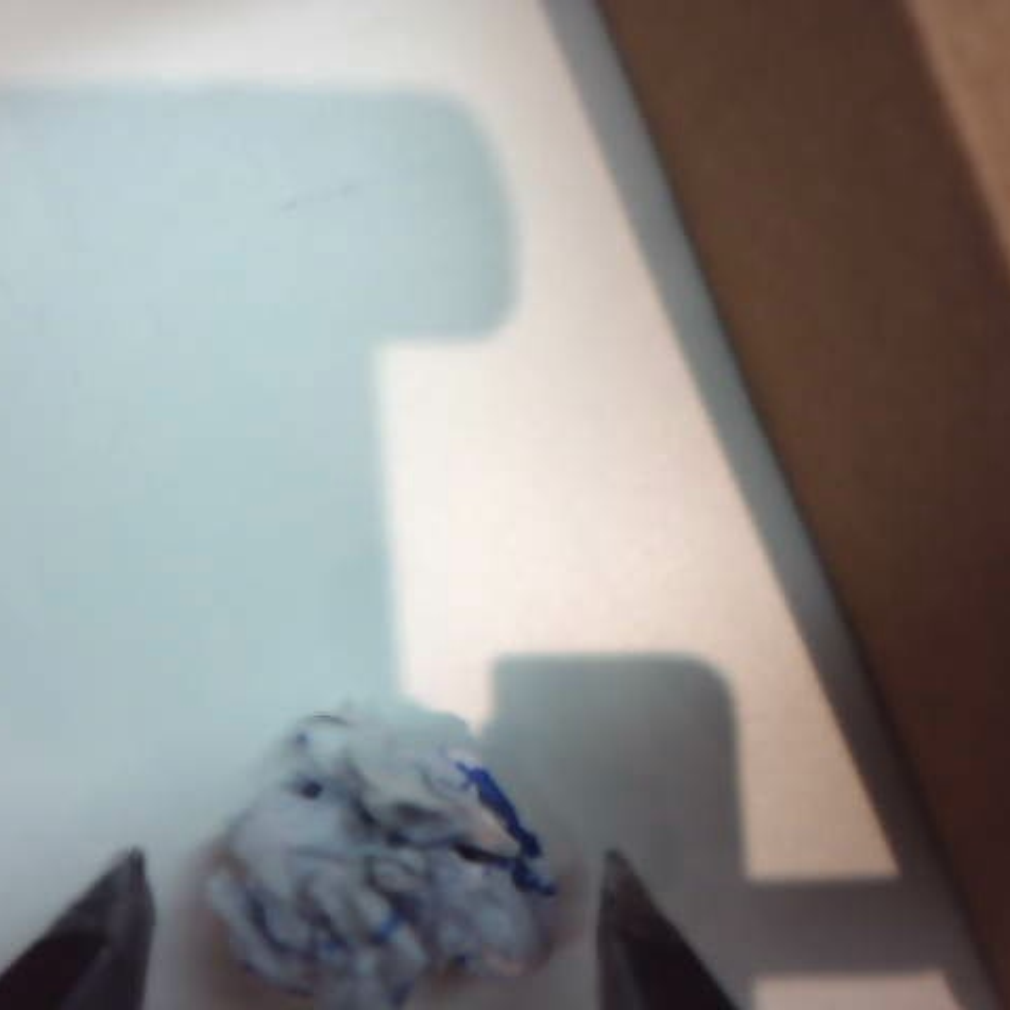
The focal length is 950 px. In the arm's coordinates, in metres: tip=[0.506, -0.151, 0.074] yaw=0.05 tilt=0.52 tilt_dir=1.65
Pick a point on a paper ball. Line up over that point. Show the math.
Paper ball: pixel (388, 853)
Going straight down, the gripper lands at: (390, 828)
Error right in the image ≈ 0.000 m
Error up in the image ≈ -0.003 m
Image right, in the arm's axes = (cos(yaw), sin(yaw)) = (cos(0.05), sin(0.05)) = (0.999, 0.050)
Image up, in the arm's axes = (-sin(yaw), cos(yaw)) = (-0.050, 0.999)
Move = error right × image right + error up × image up = 0.000 × (0.999, 0.050) + (-0.003) × (-0.050, 0.999) = (0.000, -0.003) m
Goal = tip + move = (0.506, -0.151) + (0.000, -0.003) = (0.506, -0.154) m
Length of the move = √(0.000² + (-0.003)²) = 0.003 m
Already lined up (within 0.02 m)? 0.003 < 0.02, so yes
